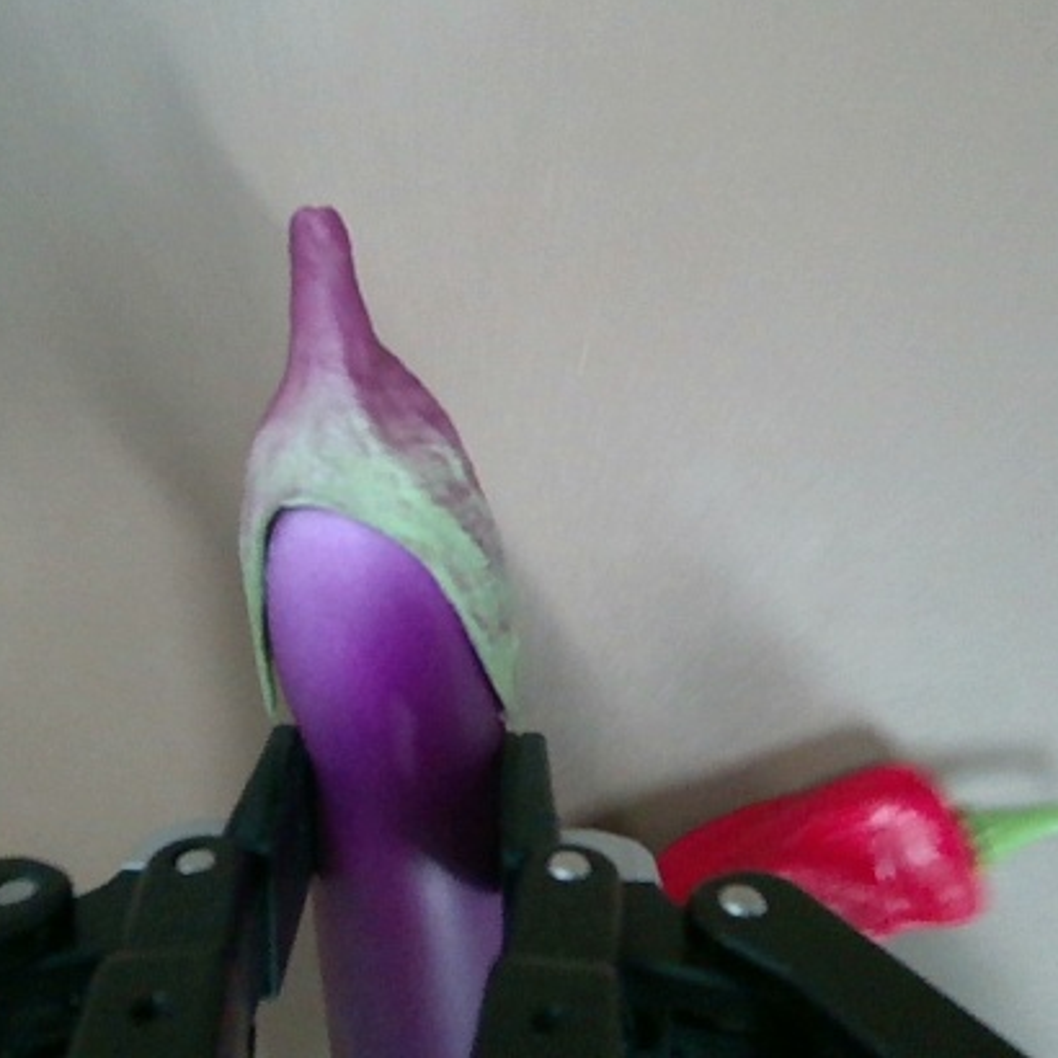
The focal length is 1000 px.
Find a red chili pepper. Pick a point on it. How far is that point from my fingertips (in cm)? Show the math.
Where the fingertips would meet: at (407, 827), depth: about 16.4 cm
Red chili pepper: at (870, 839), depth: about 26.2 cm
Forward = object depth - fingertip depth = 26.2 - 16.4 = 9.8 cm
Right of the fingertips: about 11.6 cm
Down from the fingertips: about 4.1 cm
Total distance = sqrt(forward^2 + right^2 + down^2) = sqrt(9.8^2 + 11.6^2 + 4.1^2) = 15.7 cm
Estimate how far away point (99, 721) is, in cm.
26.1
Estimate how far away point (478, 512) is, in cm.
14.4
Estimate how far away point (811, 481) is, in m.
0.261
